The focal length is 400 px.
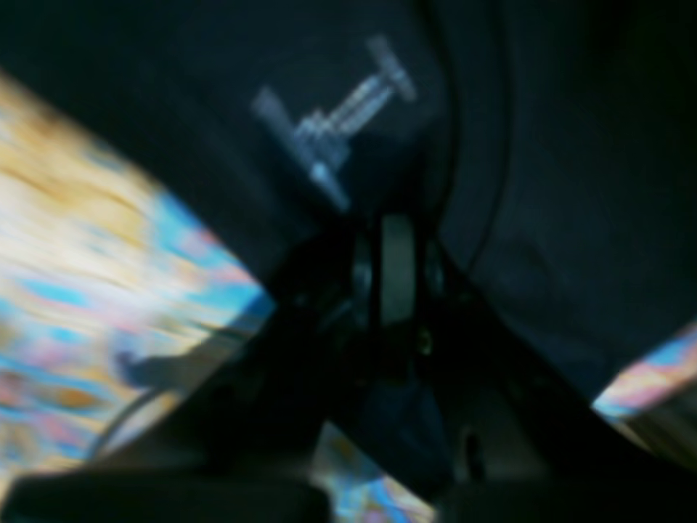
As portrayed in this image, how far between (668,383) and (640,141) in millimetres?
112

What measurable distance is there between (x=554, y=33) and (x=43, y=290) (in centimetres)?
18.5

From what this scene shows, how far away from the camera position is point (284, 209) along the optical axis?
131 millimetres

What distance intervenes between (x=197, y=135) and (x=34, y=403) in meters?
0.117

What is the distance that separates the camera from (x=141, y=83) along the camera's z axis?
12.2cm

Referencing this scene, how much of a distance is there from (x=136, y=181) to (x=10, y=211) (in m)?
0.040

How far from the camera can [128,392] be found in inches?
6.16

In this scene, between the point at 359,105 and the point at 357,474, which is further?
the point at 357,474

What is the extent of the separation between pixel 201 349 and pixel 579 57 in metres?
0.163

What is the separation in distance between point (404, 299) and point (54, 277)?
0.121m

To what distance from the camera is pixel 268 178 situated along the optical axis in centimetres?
12.9

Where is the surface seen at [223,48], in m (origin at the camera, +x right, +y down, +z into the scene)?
(-0.035, -0.061, 0.118)

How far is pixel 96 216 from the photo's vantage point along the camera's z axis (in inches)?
5.40

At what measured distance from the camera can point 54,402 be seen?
6.16 inches

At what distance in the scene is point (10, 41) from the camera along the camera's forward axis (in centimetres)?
11.9

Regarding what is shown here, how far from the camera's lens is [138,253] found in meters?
0.141

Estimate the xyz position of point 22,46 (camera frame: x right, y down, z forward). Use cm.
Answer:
(-8.9, -6.0, 11.9)

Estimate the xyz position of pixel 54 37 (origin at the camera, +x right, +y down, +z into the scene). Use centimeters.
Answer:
(-8.0, -6.1, 11.7)

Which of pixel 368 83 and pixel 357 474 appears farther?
pixel 357 474

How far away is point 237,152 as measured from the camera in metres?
0.127
